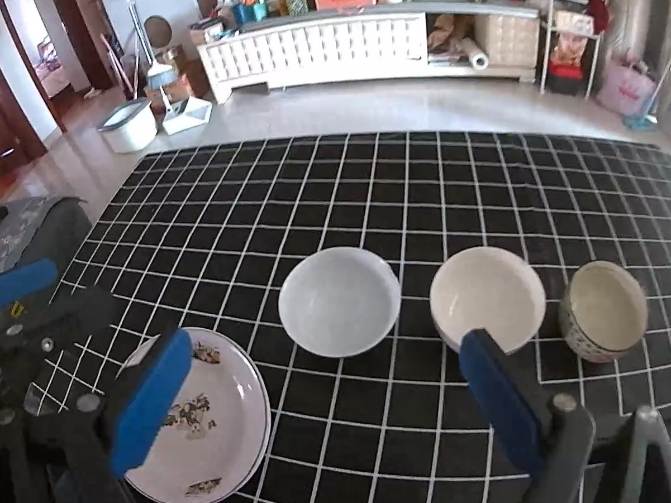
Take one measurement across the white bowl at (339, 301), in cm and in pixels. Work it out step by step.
True size ≈ 11.7 cm
Opposite edges: (286, 333), (393, 272)
Size in pixels = √((393 − 286)² + (333 − 272)²) = 123 px
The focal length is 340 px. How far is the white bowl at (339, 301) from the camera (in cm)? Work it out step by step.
Depth = focal length × true size / size in pixels = 340 × 11.7 / 123 = 32.3 cm
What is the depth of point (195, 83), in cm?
183.6
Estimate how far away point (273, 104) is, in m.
1.665
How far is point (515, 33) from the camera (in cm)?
128.2
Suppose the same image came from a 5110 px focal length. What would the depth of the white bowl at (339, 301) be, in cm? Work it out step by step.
Depth = focal length × true size / size in pixels = 5110 × 11.7 / 123 = 486.1 cm
